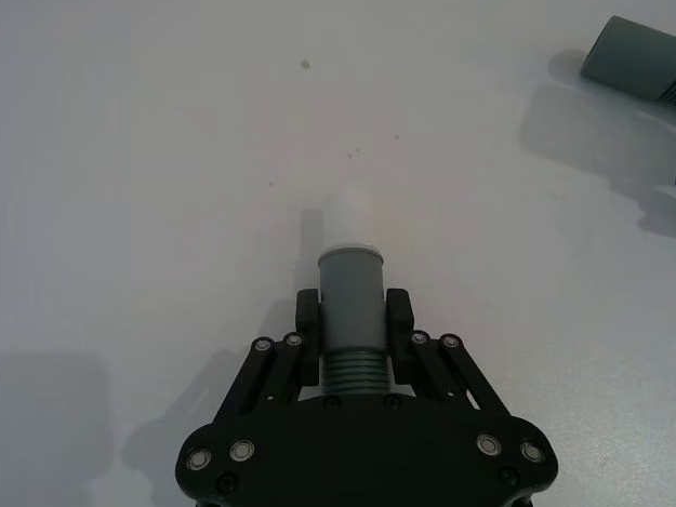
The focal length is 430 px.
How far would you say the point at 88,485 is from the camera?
146 millimetres

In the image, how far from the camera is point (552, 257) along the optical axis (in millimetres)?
205

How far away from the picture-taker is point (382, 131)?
225 millimetres

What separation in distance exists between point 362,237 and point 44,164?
0.149 meters

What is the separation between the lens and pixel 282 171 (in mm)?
206

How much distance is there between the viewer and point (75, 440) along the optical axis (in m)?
0.151

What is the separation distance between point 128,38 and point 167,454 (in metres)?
0.210

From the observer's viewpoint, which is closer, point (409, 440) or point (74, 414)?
point (409, 440)

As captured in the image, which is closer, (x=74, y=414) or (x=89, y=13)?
(x=74, y=414)

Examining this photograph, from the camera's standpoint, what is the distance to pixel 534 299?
7.67 inches

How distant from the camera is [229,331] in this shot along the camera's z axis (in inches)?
6.80

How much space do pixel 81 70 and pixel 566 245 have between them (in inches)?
10.23

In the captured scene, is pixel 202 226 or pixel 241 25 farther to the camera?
pixel 241 25

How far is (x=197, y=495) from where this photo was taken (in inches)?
3.57

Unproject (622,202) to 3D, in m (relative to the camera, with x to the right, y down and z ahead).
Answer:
(0.150, -0.027, 0.222)

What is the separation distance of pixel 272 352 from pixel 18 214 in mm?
131

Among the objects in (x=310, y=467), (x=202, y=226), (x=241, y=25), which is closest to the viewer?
(x=310, y=467)

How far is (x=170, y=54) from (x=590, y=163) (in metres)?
0.236

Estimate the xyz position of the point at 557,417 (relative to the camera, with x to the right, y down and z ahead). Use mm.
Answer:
(91, 68, 174)

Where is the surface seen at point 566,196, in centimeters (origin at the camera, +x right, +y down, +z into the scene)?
(12.0, -3.0, 22.2)

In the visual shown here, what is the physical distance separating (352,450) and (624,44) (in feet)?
0.769

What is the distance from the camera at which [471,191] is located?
0.217m

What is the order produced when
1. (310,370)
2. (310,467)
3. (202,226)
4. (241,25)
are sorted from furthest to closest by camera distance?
(241,25)
(202,226)
(310,370)
(310,467)
